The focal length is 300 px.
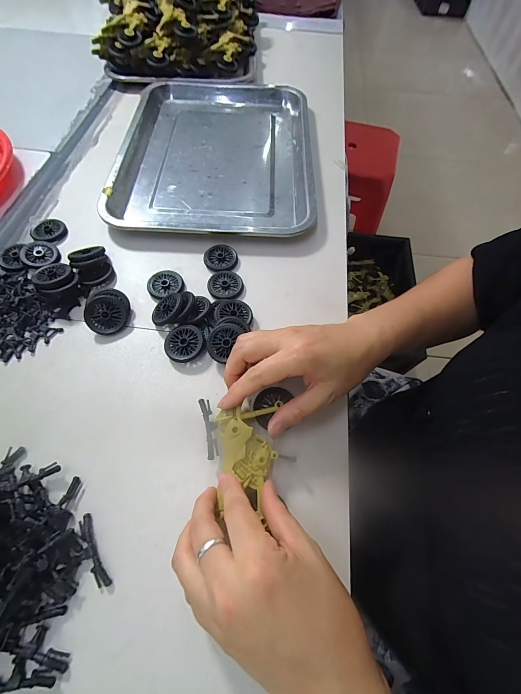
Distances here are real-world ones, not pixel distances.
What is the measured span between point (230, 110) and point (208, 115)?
0.128 ft

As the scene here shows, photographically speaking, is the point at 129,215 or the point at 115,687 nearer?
the point at 115,687

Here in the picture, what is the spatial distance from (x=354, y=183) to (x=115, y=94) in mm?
679

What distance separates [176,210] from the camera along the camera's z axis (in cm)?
38.8

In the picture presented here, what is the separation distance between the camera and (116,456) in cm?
24.8

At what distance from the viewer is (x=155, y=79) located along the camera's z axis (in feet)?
1.691

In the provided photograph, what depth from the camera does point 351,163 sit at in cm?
105.2

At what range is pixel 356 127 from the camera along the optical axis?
100.8cm

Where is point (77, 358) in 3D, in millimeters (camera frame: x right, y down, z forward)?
(-176, 12, 288)

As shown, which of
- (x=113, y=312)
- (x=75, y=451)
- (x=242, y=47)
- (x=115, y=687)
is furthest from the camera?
(x=242, y=47)

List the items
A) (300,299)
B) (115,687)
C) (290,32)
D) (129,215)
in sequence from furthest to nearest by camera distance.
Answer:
(290,32) > (129,215) > (300,299) > (115,687)

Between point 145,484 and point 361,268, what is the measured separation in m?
1.006

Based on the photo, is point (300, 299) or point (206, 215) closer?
point (300, 299)

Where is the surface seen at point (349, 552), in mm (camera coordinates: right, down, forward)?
(64, 148, 215)

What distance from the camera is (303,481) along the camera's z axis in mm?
243

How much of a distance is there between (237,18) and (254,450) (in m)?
0.806

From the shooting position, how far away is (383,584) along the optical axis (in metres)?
0.338

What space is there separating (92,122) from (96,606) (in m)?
0.638

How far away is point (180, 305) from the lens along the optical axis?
0.296 meters

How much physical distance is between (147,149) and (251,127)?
170mm

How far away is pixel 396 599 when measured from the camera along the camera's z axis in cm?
32.8

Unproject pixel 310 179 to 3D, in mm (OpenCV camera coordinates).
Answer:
(67, -223, 399)

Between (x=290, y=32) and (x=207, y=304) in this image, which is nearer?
(x=207, y=304)
